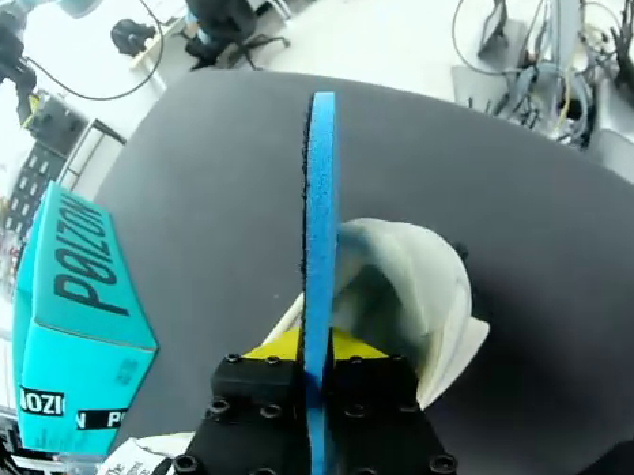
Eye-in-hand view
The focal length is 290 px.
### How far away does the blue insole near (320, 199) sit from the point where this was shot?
approximately 80 mm

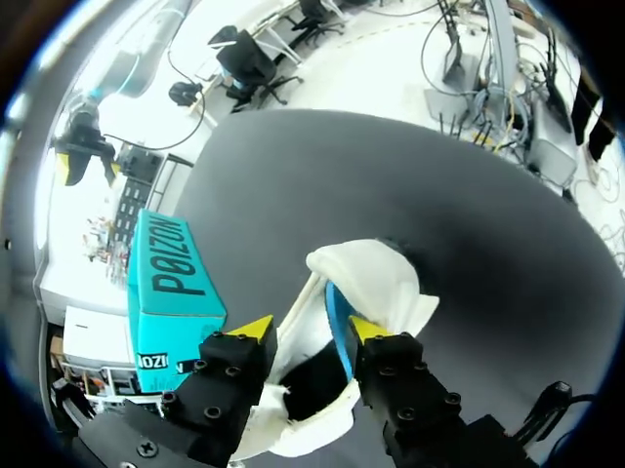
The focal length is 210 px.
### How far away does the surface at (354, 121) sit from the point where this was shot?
approximately 257 mm

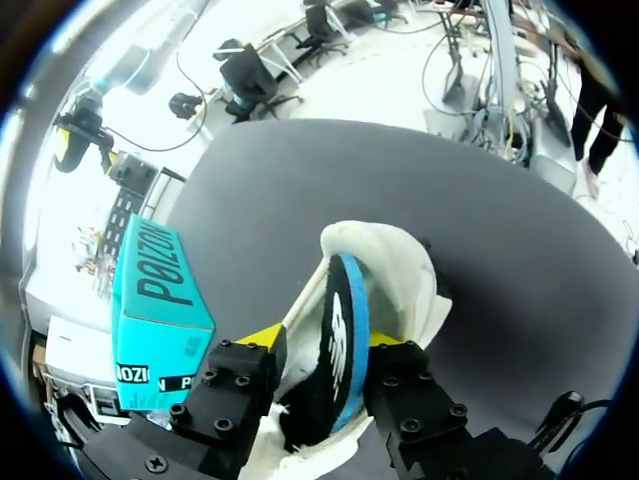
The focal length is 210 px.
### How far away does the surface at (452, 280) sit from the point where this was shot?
approximately 153 mm

